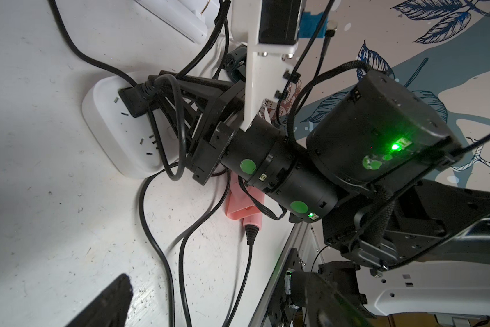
**Question:** If the end effector should aim straight at the white power strip seen at <123, 127>, what in-plane move is needed?
**Answer:** 8.8 cm left / 3.9 cm up

**Question:** Depth to the white power strip seen at <123, 127>, please.
**Answer:** 18.4 cm

